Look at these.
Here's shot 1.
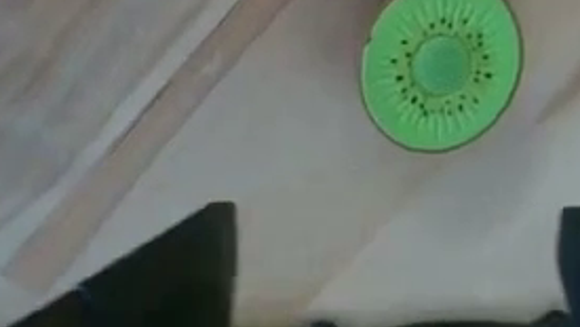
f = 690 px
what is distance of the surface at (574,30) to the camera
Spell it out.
twenty-three centimetres
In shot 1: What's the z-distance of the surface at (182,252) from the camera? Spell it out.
nine centimetres
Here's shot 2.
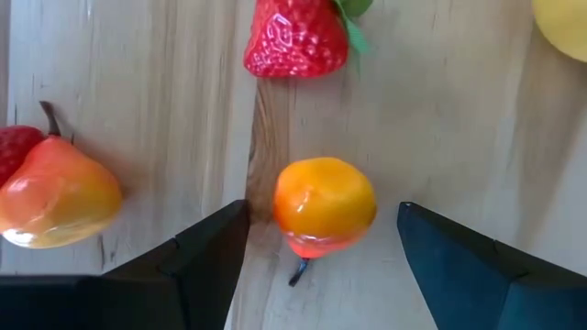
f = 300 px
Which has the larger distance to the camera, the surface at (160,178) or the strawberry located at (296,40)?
the surface at (160,178)
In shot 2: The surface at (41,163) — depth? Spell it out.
nine centimetres
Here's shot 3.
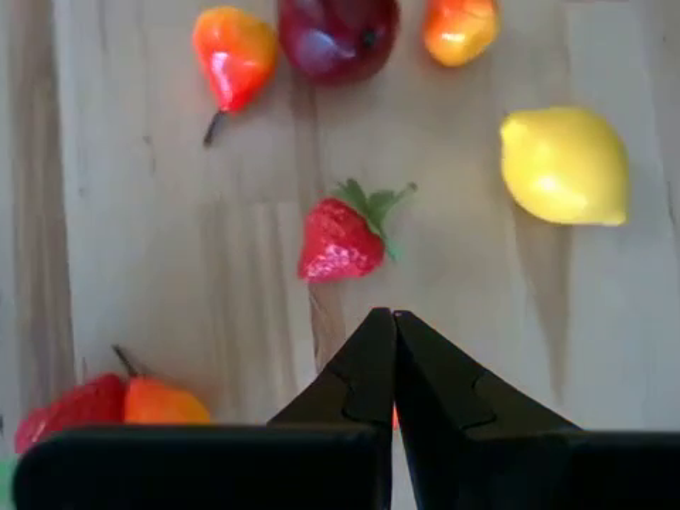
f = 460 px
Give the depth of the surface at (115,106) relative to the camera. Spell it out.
eighteen centimetres
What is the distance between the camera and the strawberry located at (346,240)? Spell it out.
sixteen centimetres
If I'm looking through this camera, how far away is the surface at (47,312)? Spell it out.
seventeen centimetres
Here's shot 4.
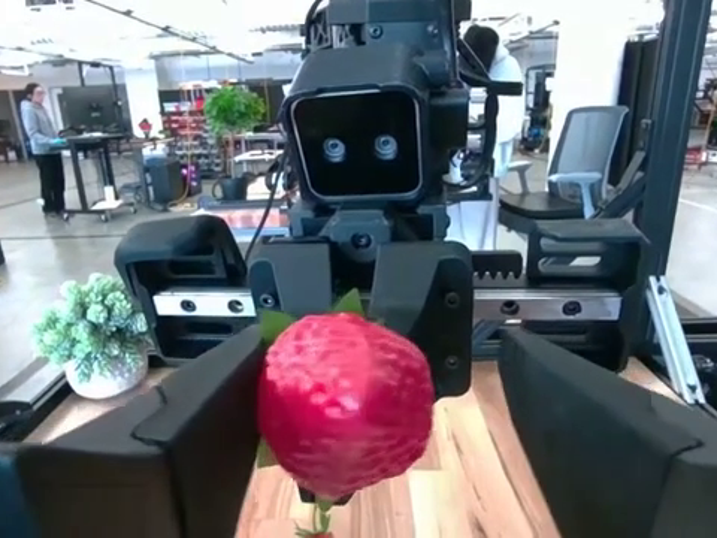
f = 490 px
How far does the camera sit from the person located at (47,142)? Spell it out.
four hundred ninety-three centimetres
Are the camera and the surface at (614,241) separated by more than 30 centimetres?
no
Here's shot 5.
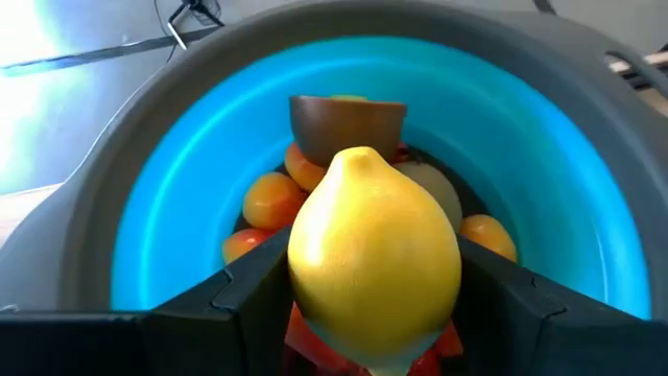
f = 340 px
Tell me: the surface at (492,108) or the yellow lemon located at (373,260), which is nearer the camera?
the yellow lemon located at (373,260)
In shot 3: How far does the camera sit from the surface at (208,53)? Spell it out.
seventeen centimetres
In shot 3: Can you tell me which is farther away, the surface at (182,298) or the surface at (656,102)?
the surface at (656,102)
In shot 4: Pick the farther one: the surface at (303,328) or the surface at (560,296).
the surface at (560,296)
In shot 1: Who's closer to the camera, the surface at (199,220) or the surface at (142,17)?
the surface at (199,220)
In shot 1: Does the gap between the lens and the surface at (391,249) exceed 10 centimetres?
yes
